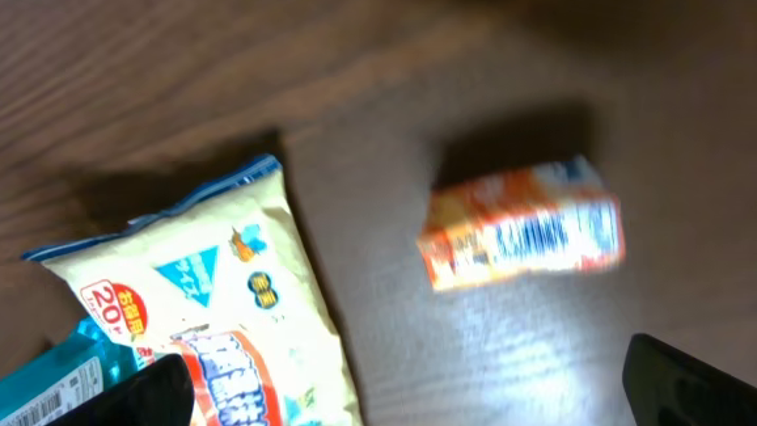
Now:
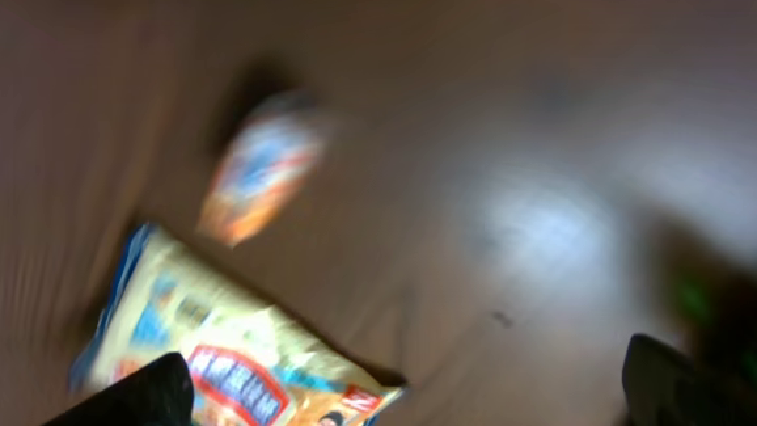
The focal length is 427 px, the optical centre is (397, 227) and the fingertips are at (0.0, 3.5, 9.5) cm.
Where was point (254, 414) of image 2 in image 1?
out of view
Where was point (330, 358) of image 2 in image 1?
out of view
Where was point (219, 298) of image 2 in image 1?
[301, 296]
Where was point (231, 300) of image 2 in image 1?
[311, 304]
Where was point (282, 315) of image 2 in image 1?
[343, 352]
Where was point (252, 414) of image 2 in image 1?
out of view
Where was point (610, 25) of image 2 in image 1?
out of view
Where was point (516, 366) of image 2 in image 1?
out of view
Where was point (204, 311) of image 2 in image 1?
[273, 299]
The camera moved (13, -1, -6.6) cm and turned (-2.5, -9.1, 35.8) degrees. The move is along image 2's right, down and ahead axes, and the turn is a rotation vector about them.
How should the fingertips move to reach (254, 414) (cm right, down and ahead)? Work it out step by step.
Same point in image 1: out of view, so can't triangulate
Depth by eye ≈ 31.2 cm
Right of the camera = (x − centre x) × depth / focal length = (254 − 397) × 31.2 / 427 = -10.4 cm
Down from the camera = (y − centre y) × depth / focal length = (414 − 227) × 31.2 / 427 = 13.7 cm
Offset = (right, down, depth) − fingertips = (-10.4, 13.7, 31.2) − (0.0, 3.5, 9.5) = (-10.4, 10.2, 21.7) cm
Between the fingers? no
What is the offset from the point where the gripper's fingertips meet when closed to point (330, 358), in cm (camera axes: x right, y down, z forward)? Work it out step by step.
Same point in image 1: out of view, so can't triangulate
Depth by eye ≈ 30.8 cm
Right of the camera = (x − centre x) × depth / focal length = (330 − 397) × 30.8 / 427 = -4.8 cm
Down from the camera = (y − centre y) × depth / focal length = (358 − 227) × 30.8 / 427 = 9.4 cm
Offset = (right, down, depth) − fingertips = (-4.8, 9.4, 30.8) − (0.0, 3.5, 9.5) = (-4.8, 5.9, 21.3) cm
Between the fingers? no
